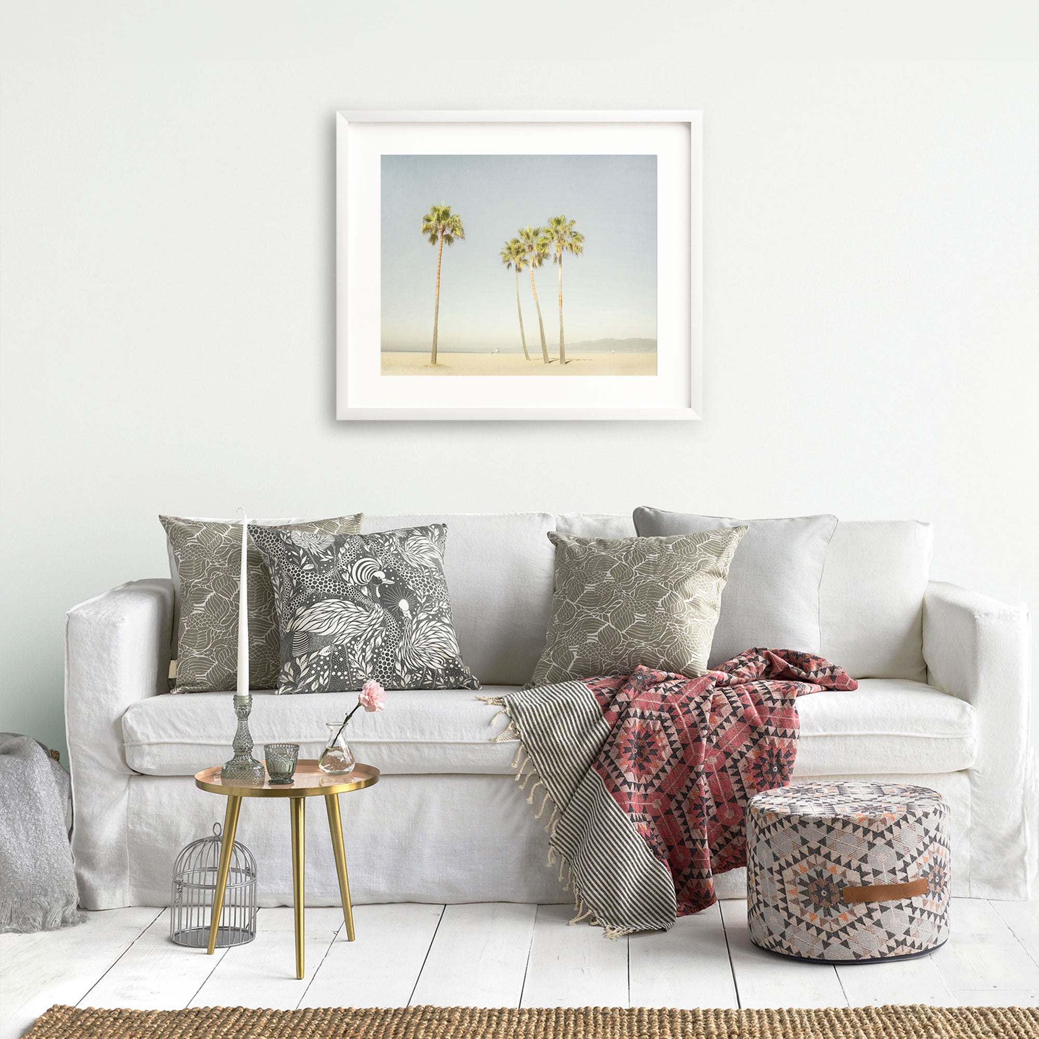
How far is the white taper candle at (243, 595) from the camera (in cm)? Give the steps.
Opposite edges: (243, 515), (242, 698)
True size ≈ 35.1 cm
Apparent size = √((243 - 242)² + (698 - 515)²) = 183 px
Focal length ≈ 1160 px
Depth = focal length × true size / apparent size = 1160 × 35.1 / 183 = 222.5 cm
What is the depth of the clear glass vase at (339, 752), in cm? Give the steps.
Opposite edges: (337, 723), (337, 775)
True size ≈ 10.3 cm
Apparent size = 775 - 723 = 52 px
Depth = focal length × true size / apparent size = 1160 × 10.3 / 52 = 229.8 cm
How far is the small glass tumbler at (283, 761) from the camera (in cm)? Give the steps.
Opposite edges: (281, 743), (281, 784)
True size ≈ 7.9 cm
Apparent size = 784 - 743 = 41 px
Depth = focal length × true size / apparent size = 1160 × 7.9 / 41 = 223.5 cm
